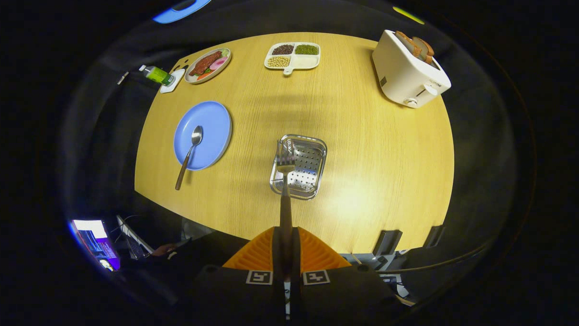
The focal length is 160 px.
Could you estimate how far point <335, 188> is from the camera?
12.3 inches

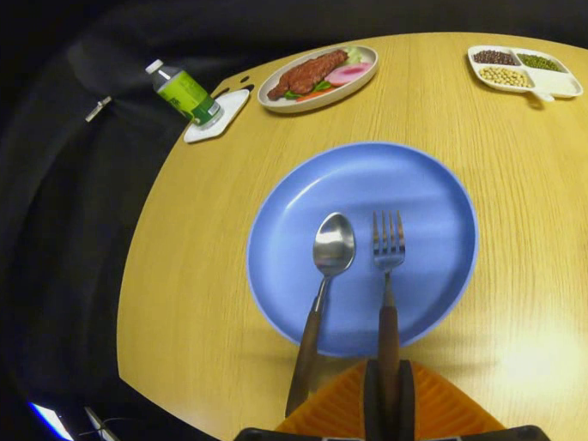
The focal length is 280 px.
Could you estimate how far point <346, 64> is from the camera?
16.5 inches

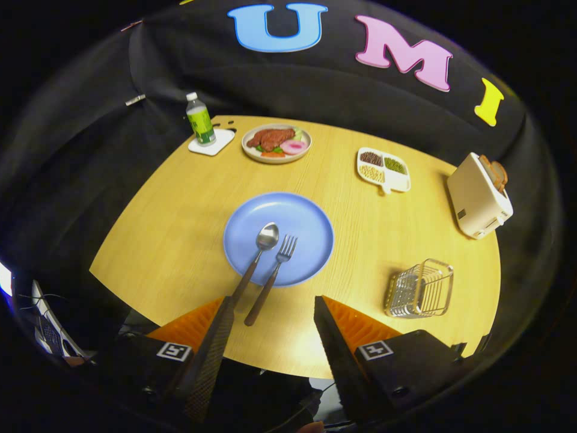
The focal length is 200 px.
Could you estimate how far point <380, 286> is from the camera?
12.6 inches

